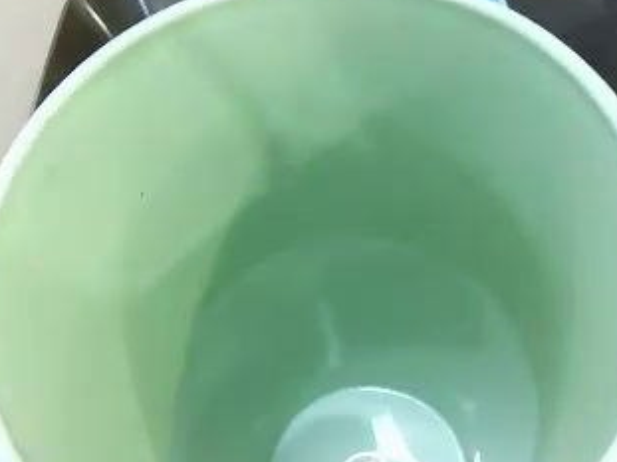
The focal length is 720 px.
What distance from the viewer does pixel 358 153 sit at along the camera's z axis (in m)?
0.140

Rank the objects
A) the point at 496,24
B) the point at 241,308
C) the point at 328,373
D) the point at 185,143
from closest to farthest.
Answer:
the point at 496,24
the point at 185,143
the point at 241,308
the point at 328,373

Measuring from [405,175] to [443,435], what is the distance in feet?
0.250

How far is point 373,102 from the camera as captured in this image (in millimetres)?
130

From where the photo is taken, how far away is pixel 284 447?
18.5 centimetres

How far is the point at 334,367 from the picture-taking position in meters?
0.186

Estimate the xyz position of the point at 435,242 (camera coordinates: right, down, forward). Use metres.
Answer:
(0.027, 0.003, 0.152)

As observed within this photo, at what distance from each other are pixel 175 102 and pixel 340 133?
0.033 m

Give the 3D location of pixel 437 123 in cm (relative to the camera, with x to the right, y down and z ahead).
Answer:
(2.3, -1.9, 12.9)

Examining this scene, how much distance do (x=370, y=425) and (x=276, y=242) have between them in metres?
0.062

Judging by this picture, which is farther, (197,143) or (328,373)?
(328,373)

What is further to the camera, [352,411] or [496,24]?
[352,411]

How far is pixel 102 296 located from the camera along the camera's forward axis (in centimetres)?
12.4

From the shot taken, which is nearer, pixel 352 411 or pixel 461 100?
pixel 461 100

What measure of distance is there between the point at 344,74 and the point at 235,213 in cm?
3.7

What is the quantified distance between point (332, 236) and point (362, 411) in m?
0.056

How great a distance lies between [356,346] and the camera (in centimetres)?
18.1

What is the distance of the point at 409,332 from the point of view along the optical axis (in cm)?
17.4

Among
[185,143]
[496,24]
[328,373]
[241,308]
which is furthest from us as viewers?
[328,373]

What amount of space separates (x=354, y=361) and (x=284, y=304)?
29 millimetres

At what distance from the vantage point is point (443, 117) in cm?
12.7

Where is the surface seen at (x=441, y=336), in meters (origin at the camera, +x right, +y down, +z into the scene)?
(0.032, 0.025, 0.169)

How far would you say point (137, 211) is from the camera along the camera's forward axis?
0.128 m
